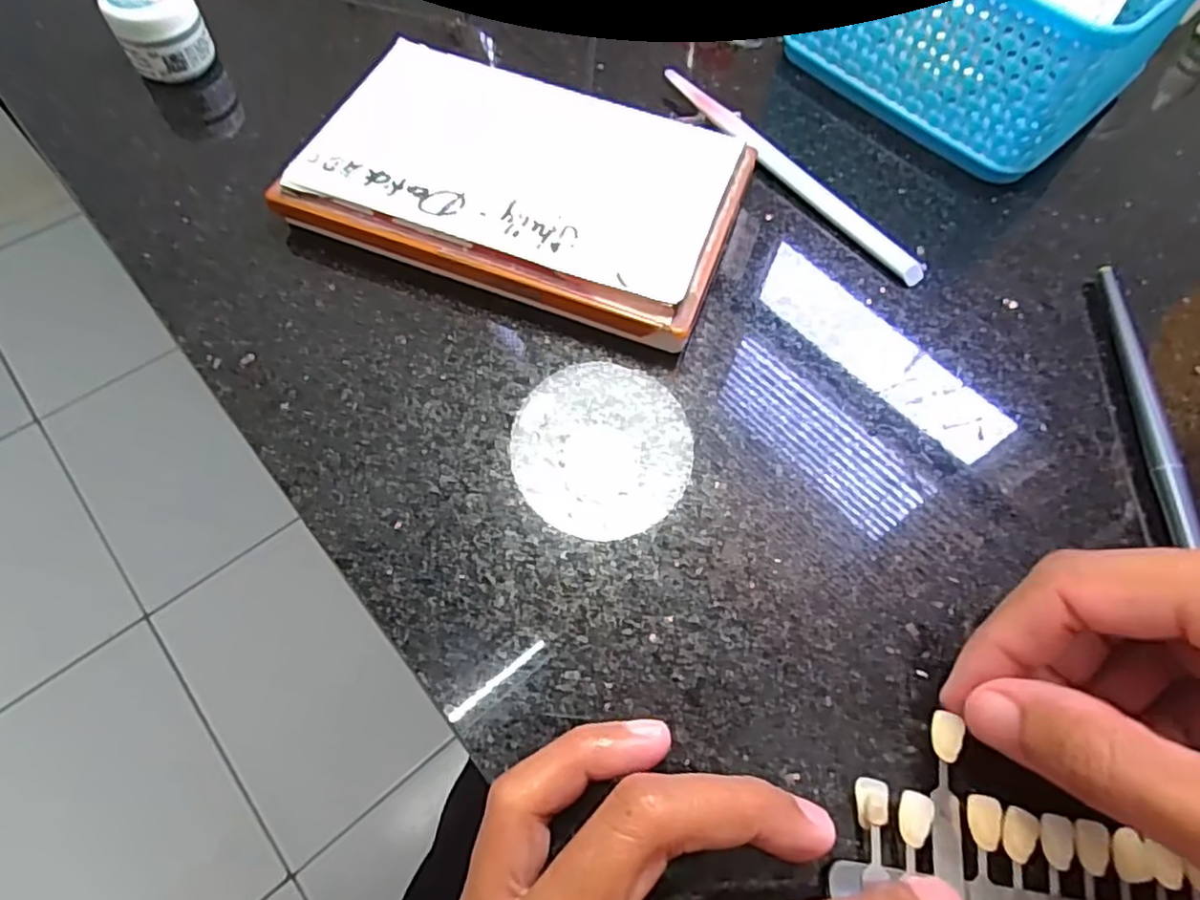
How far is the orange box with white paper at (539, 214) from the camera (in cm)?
24.1
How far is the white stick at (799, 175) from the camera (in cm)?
26.6
